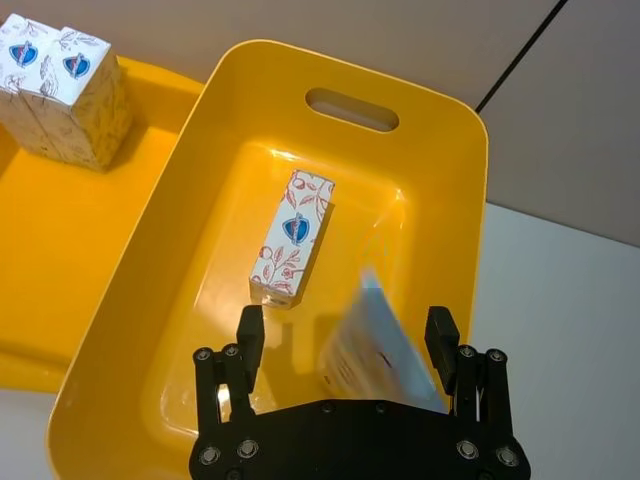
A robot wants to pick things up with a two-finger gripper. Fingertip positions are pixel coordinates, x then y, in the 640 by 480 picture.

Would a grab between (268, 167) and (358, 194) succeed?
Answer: No

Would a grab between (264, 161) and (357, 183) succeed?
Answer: No

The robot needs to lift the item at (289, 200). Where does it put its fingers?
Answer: [[258, 229], [324, 253]]

